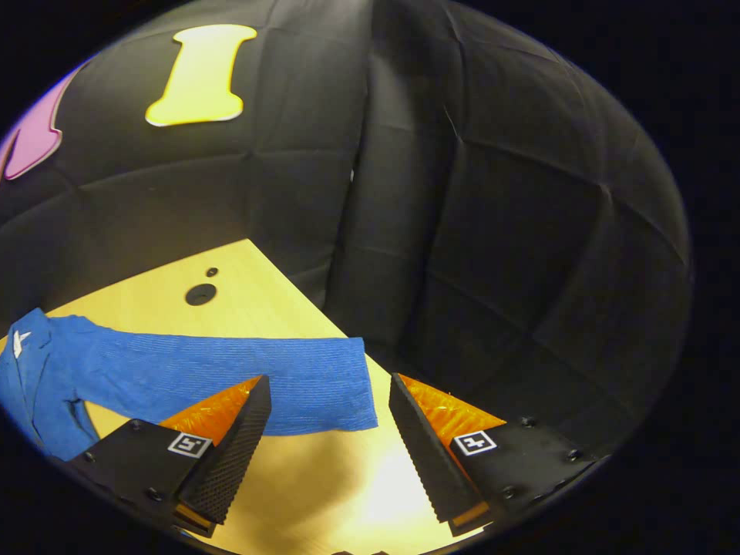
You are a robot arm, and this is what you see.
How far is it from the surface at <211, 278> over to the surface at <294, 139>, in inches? Around 13.1 inches, point to point.
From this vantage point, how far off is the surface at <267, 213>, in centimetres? 46.6 centimetres or so.
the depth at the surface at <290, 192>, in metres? I'd say 0.473 metres.
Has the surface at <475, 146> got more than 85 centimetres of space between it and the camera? No
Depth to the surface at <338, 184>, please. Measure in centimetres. Maybe 54.7 centimetres.
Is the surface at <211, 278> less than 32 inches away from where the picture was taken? Yes
